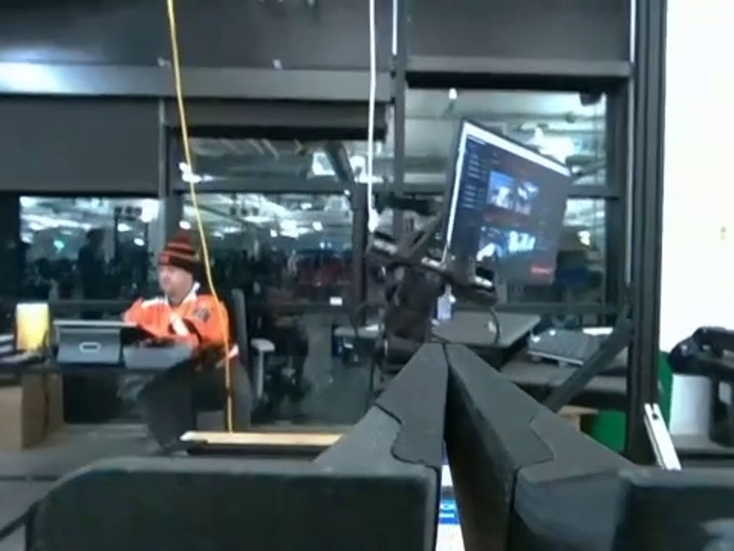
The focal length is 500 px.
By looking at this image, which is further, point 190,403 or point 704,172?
point 190,403

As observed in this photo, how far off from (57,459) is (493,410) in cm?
333.2

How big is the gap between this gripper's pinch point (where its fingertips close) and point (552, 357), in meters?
1.210

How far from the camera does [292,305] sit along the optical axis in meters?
2.736

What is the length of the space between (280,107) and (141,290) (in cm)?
117.5

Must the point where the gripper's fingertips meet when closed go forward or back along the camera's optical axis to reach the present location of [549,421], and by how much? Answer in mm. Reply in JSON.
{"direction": "back", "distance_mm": 42}

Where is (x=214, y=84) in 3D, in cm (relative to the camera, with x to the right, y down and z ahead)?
(-69.1, -87.0, 231.0)

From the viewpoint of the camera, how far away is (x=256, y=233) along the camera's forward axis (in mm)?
2730

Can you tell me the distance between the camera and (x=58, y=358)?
188.1cm

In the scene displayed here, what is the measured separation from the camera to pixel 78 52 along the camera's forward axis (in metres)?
2.311

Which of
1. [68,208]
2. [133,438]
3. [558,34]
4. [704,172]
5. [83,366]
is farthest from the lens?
[133,438]

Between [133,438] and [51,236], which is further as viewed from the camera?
[133,438]

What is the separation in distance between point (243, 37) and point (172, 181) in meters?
0.797

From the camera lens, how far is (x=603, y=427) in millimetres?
1054

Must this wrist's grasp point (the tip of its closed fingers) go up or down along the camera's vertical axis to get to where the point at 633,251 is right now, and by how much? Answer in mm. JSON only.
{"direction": "up", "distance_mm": 56}

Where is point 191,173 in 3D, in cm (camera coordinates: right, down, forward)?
(-89.7, -52.3, 261.0)

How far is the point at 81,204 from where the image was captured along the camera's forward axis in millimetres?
2606

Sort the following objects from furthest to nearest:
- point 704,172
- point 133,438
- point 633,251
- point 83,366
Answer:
point 133,438
point 83,366
point 704,172
point 633,251

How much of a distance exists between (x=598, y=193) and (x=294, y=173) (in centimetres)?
156.5

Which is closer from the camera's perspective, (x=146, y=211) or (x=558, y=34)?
(x=558, y=34)

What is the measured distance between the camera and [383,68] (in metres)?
2.258

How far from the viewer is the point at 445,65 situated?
2.084 m

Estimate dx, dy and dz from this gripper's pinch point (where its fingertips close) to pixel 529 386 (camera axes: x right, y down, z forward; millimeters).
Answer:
(353, 231, 990)

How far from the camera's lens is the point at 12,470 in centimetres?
263.0

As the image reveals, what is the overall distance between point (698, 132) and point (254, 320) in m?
2.222

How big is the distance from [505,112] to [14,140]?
90.51 inches

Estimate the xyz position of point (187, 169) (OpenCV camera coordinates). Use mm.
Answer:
(-914, -543, 2593)
